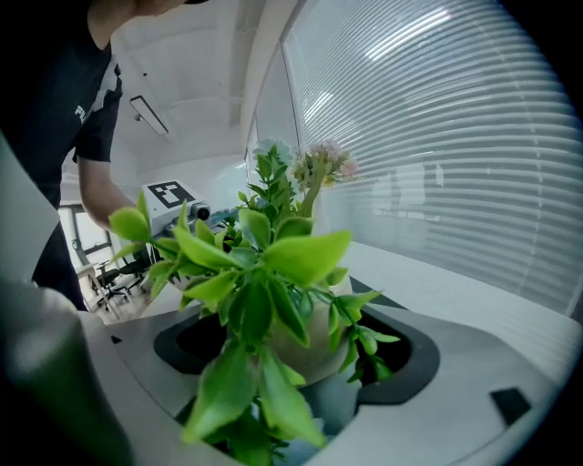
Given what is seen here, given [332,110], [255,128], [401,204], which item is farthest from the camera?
[255,128]

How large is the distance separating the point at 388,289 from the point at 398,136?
39.1cm

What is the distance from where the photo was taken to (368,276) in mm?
246

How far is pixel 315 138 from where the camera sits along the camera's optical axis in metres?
0.595

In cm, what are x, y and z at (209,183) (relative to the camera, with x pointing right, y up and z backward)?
(-193.5, 118.3, -293.6)

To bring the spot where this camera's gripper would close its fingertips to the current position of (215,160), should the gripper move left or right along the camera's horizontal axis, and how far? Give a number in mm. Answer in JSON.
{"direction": "left", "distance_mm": 1810}

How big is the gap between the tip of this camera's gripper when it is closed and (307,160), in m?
0.412

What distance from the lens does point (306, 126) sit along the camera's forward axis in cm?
62.6

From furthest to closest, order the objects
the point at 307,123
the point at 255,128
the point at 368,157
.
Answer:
1. the point at 255,128
2. the point at 307,123
3. the point at 368,157

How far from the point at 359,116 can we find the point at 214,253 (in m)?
0.568

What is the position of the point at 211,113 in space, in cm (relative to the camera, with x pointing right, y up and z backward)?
(-168.9, 258.9, -219.0)

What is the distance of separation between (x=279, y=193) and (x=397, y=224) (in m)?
0.401

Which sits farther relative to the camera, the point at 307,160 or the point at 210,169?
the point at 210,169

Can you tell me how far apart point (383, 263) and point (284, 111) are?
1.083 meters

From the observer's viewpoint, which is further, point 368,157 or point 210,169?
point 210,169

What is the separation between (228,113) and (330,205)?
3522 millimetres

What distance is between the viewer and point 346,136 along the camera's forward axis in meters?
0.433

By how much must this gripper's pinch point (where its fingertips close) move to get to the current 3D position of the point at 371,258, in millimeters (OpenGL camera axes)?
(214, -14, -213)

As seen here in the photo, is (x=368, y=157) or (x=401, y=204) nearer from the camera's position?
(x=401, y=204)

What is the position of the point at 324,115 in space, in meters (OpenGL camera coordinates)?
(0.153, 0.518, -0.490)

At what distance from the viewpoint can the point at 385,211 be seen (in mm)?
376

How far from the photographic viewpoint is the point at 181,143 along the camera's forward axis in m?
2.447

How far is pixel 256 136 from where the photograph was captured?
165.0 centimetres

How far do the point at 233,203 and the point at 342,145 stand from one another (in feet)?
10.620

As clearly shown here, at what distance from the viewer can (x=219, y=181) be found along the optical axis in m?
3.034

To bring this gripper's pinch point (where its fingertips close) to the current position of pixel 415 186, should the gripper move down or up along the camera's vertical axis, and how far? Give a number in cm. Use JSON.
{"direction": "up", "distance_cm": 17.3}

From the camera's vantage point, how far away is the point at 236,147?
3.081 m
